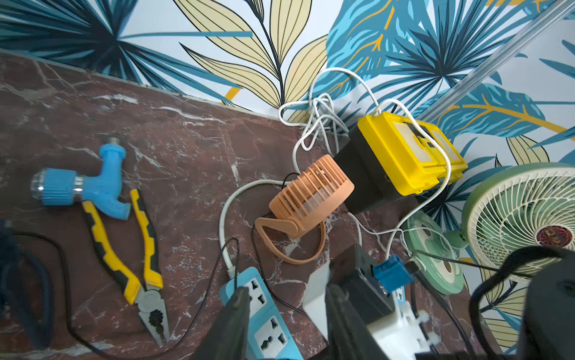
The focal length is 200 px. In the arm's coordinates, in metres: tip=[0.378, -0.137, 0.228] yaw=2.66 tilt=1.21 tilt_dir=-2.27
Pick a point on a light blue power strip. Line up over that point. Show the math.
Light blue power strip: at (270, 340)
Spot straight below the gripper: (194, 330)
Error right in the image ≈ 0.084 m
Error up in the image ≈ -0.008 m
Image right, in the arm's axes = (cos(yaw), sin(yaw)) = (cos(2.66), sin(2.66)) = (-0.886, 0.463)
Image up, in the arm's axes = (-sin(yaw), cos(yaw)) = (-0.463, -0.886)
Move = error right × image right + error up × image up = 0.084 × (-0.886, 0.463) + (-0.008) × (-0.463, -0.886) = (-0.071, 0.046) m
New position = tip + move = (0.378, -0.137) + (-0.071, 0.046) = (0.307, -0.091) m
Distance to move = √((-0.071)² + 0.046²) = 0.085 m
Lined up already (within 0.02 m)? 0.085 ≥ 0.02, so no
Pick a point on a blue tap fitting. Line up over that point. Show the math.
Blue tap fitting: at (58, 186)
Spot straight below the gripper: (194, 330)
Error right in the image ≈ -0.176 m
Error up in the image ≈ 0.108 m
Image right, in the arm's axes = (cos(yaw), sin(yaw)) = (cos(2.66), sin(2.66)) = (-0.886, 0.463)
Image up, in the arm's axes = (-sin(yaw), cos(yaw)) = (-0.463, -0.886)
Move = error right × image right + error up × image up = -0.176 × (-0.886, 0.463) + 0.108 × (-0.463, -0.886) = (0.106, -0.177) m
New position = tip + move = (0.378, -0.137) + (0.106, -0.177) = (0.484, -0.314) m
Distance to move = √(0.106² + (-0.177)²) = 0.206 m
Lined up already (within 0.02 m)? 0.206 ≥ 0.02, so no
